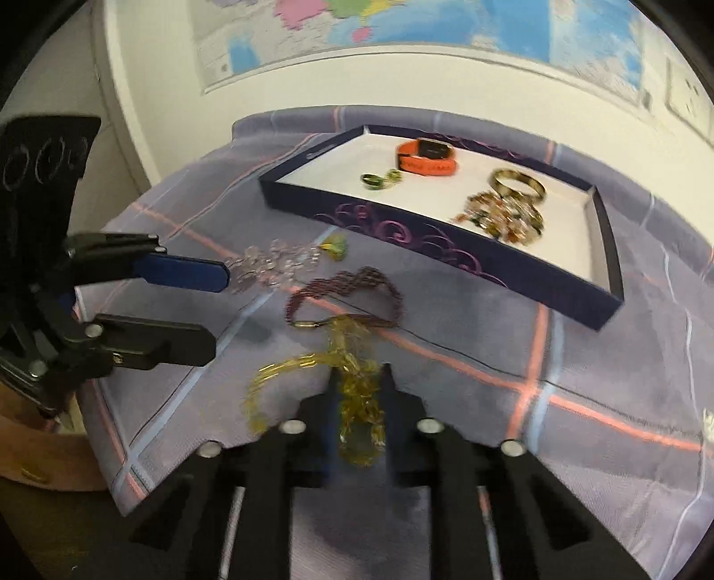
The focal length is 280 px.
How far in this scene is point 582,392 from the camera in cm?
10.6

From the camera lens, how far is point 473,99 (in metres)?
0.273

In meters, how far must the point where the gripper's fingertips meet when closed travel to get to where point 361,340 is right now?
0.025

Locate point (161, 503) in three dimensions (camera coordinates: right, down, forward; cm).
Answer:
(-4.8, 4.7, 4.0)

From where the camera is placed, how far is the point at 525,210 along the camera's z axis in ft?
0.633

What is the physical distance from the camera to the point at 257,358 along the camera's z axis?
143mm

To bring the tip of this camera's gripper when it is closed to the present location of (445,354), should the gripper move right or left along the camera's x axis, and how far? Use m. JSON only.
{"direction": "right", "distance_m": 0.043}

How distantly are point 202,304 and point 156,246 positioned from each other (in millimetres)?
55

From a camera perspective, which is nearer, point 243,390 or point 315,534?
point 315,534

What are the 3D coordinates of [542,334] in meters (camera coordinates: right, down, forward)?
(0.106, 0.015, 0.132)

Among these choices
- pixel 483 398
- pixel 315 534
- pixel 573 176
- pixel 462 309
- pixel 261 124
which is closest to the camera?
pixel 315 534

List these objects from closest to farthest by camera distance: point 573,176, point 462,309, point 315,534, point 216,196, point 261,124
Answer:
point 315,534 → point 462,309 → point 573,176 → point 216,196 → point 261,124

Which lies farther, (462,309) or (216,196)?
(216,196)

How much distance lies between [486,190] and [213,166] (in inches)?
15.49

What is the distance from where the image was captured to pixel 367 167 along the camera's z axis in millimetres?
274

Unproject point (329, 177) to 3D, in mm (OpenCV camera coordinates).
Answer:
(-30, -138, 263)

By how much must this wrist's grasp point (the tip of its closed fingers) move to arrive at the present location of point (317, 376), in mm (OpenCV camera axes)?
(-22, -3, 4)

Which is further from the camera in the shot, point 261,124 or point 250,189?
point 261,124

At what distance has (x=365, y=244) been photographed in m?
0.193

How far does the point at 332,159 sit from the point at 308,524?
1.058 ft

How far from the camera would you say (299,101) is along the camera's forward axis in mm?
414

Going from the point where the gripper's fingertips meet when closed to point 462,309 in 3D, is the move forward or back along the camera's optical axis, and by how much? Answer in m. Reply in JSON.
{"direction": "forward", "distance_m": 0.021}

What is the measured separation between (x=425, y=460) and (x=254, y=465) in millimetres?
46

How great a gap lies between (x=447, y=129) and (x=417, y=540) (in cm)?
42.7

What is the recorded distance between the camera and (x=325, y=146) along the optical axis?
0.273 m

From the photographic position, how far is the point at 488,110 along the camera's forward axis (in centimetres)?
27.4

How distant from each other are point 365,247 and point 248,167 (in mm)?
255
